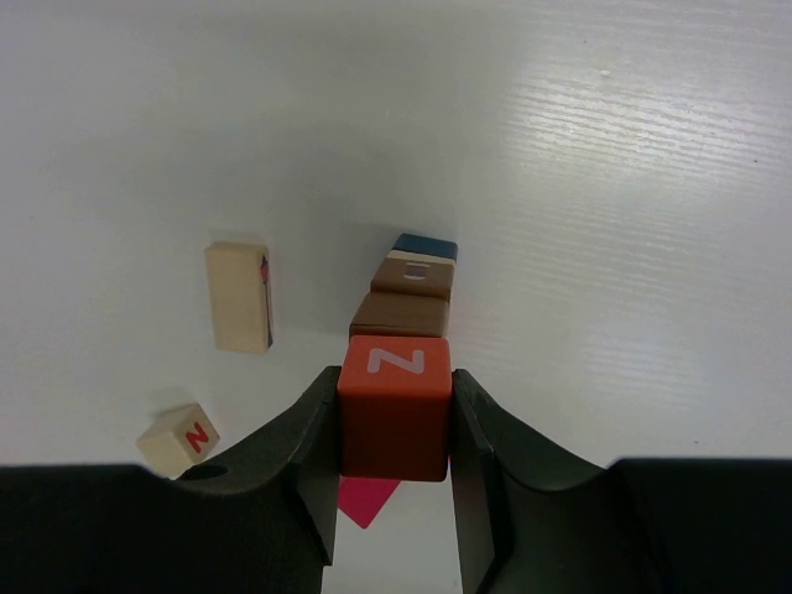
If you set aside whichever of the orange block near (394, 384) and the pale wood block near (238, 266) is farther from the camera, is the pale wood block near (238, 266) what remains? no
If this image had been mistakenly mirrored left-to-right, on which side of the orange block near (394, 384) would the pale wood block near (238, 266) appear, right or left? right
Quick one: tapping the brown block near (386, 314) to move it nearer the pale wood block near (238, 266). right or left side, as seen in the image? right
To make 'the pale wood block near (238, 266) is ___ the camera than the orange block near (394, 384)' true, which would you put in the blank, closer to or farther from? farther from
